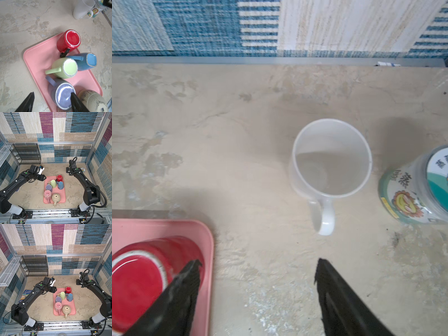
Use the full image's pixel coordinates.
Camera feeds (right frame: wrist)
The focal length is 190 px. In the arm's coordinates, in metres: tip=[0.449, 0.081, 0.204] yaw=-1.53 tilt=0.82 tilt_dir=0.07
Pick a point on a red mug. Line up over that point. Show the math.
Red mug: pixel (132, 279)
Going straight down, the gripper lands at: (261, 251)
Offset right in the image ≈ -0.126 m
Offset up in the image ≈ -0.019 m
Image right, in the arm's axes = (cos(yaw), sin(yaw)) = (cos(-1.53), sin(-1.53)) = (0.041, -0.999)
Image up, in the arm's axes = (-sin(yaw), cos(yaw)) = (0.999, 0.041)
Move = offset right * image right + offset up * image up = -0.126 * (0.041, -0.999) + (-0.019) * (0.999, 0.041) = (-0.024, 0.125) m
Goal = tip + move = (0.449, 0.081) + (-0.024, 0.125) = (0.425, 0.206) m
Distance to move = sqrt((-0.024)^2 + 0.125^2) = 0.127 m
Lined up before moving (within 0.02 m)? 0.127 >= 0.02, so no
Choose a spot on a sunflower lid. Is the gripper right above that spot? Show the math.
Sunflower lid: pixel (446, 186)
Going straight down, the gripper lands at: (261, 251)
Offset right in the image ≈ 0.201 m
Offset up in the image ≈ 0.062 m
Image right, in the arm's axes = (cos(yaw), sin(yaw)) = (cos(-1.53), sin(-1.53)) = (0.041, -0.999)
Image up, in the arm's axes = (-sin(yaw), cos(yaw)) = (0.999, 0.041)
Move = offset right * image right + offset up * image up = 0.201 * (0.041, -0.999) + 0.062 * (0.999, 0.041) = (0.070, -0.198) m
Goal = tip + move = (0.449, 0.081) + (0.070, -0.198) = (0.519, -0.117) m
Distance to move = sqrt(0.070^2 + (-0.198)^2) = 0.210 m
Lined up (within 0.02 m)? 0.210 >= 0.02, so no
